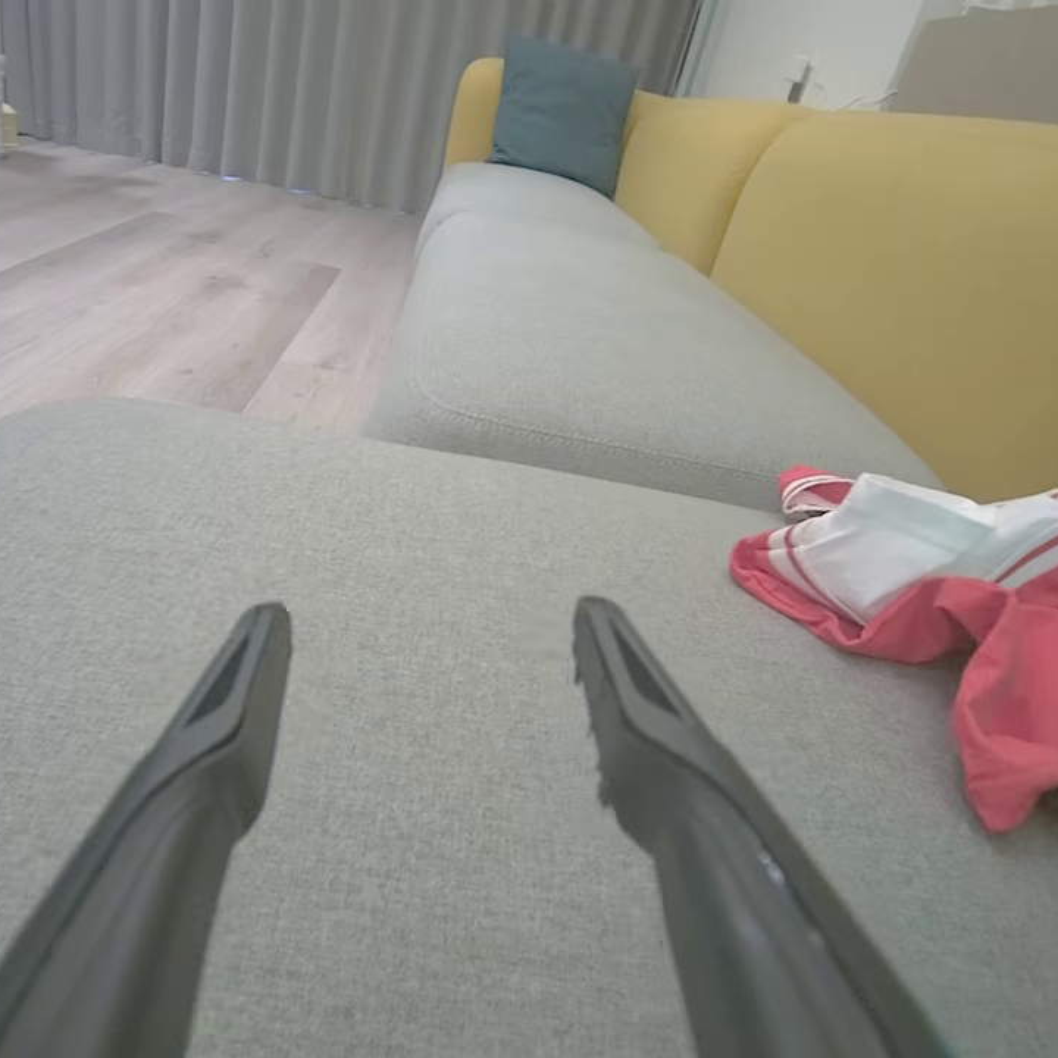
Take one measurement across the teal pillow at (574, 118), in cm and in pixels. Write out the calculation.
Physical size: about 42.3 cm
Endpoints: (500, 103), (623, 128)
Apparent size = sqrt((623 - 500)^2 + (128 - 103)^2) = 126 px
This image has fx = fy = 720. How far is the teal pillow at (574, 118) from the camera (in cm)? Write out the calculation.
Depth = focal length * physical size / apparent size = 720 * 42.3 / 126 = 241.7 cm
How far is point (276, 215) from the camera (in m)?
2.824
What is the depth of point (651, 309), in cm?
91.5
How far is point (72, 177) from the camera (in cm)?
274.4
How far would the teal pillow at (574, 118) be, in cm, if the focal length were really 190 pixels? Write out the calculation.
Depth = focal length * physical size / apparent size = 190 * 42.3 / 126 = 63.8 cm
